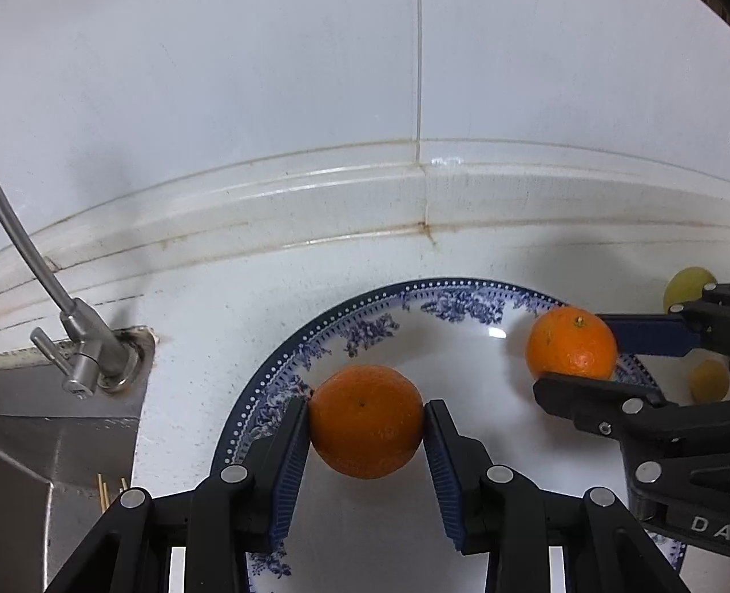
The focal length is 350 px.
The orange at (366,420) appears at a camera distance of 9.9cm.
Pixel (428,421) appears at a camera distance of 10.4cm.
The blue-and-white patterned plate at (371,560) appears at a camera distance of 10.4cm.
The tiled wall at (313,74) appears at a camera distance of 17.2cm.
